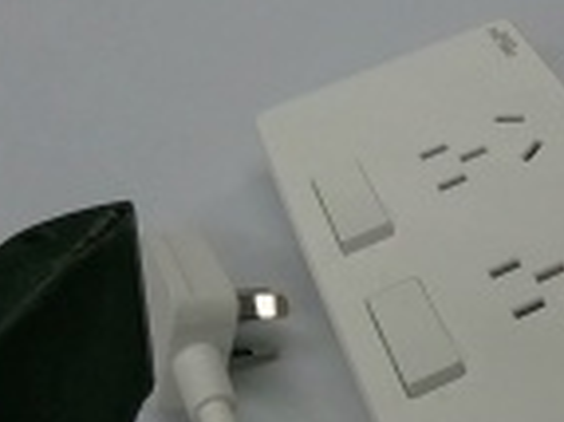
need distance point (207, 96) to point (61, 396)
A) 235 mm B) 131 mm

A

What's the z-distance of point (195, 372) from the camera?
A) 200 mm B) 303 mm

A

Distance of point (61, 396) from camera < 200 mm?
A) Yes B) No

A

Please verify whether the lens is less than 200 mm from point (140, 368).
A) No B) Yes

B

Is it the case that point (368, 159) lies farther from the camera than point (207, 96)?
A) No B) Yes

A

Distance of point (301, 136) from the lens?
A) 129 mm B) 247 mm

B

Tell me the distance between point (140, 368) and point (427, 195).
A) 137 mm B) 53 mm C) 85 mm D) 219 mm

A

